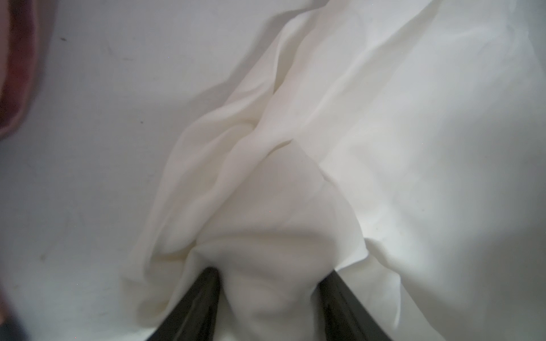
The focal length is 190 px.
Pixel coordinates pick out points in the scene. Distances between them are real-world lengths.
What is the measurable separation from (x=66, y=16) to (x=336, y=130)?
0.12m

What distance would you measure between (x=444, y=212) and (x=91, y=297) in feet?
0.65

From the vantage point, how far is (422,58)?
107 millimetres

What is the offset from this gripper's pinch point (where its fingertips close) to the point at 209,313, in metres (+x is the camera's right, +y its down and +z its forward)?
(-0.025, 0.006, -0.017)

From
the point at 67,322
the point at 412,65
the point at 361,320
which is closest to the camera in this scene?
the point at 361,320

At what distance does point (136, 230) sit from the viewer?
8.9 cm

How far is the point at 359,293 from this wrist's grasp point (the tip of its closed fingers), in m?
0.06

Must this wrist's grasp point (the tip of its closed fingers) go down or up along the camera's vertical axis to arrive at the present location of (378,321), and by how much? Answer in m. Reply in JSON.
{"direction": "down", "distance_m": 0.037}

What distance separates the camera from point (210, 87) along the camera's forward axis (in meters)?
0.09

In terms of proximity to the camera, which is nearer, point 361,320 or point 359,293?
point 361,320

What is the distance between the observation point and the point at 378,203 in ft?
0.36

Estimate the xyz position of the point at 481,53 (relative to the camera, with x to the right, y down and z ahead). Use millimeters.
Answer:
(130, -65, 117)

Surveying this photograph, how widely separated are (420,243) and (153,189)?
0.510 ft

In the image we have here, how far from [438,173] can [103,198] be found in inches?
7.16

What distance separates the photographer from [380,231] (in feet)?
0.37

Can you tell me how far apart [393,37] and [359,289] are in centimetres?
13.1

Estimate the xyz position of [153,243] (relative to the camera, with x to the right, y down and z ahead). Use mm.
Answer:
(-53, 32, 87)

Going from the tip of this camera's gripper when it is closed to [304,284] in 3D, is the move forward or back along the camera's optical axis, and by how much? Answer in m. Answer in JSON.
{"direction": "back", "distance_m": 0.021}

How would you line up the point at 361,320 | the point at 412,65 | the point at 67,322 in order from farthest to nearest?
1. the point at 412,65
2. the point at 67,322
3. the point at 361,320

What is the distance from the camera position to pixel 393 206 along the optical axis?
0.11 meters

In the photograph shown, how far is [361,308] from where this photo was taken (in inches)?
2.71

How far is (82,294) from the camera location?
0.09 metres

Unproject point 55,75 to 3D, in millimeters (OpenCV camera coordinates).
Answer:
(-88, -35, 78)

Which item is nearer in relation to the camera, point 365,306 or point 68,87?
point 68,87

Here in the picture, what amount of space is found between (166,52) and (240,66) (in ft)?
0.11

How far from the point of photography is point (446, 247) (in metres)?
0.13

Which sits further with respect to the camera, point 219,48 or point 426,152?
point 426,152
